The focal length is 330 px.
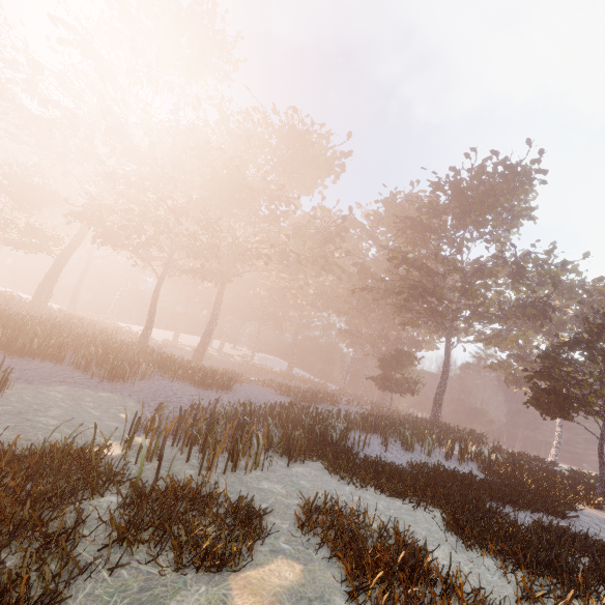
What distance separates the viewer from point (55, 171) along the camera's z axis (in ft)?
151

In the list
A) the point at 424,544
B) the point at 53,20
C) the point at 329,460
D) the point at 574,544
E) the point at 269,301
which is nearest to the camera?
the point at 424,544

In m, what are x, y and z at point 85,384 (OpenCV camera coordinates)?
(-10.89, 4.12, 16.89)

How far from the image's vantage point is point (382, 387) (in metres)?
38.1

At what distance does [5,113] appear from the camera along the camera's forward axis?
2882 cm

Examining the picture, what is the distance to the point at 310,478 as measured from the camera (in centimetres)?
1000

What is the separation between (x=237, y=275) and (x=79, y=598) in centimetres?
3495

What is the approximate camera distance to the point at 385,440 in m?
17.8

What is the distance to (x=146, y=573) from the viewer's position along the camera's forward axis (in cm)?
441

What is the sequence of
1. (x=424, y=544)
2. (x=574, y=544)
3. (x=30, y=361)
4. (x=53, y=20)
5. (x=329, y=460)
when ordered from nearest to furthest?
(x=424, y=544) < (x=574, y=544) < (x=329, y=460) < (x=30, y=361) < (x=53, y=20)

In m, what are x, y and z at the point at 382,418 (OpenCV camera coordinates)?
(6.10, 8.72, 25.19)

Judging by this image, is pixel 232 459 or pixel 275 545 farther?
pixel 232 459

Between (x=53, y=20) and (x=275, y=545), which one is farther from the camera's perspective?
(x=53, y=20)

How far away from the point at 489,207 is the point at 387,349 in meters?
26.2

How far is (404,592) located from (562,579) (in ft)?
13.4

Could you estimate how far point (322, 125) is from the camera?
44352 millimetres

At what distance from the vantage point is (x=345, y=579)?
4.76 metres

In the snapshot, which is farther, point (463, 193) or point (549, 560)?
point (463, 193)

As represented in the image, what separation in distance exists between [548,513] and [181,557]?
1237cm

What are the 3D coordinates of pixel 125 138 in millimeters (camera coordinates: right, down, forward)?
(-15864, -14797, 29762)

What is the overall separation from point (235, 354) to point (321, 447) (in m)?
65.5

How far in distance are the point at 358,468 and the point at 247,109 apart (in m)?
36.1

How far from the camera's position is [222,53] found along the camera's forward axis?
39183mm
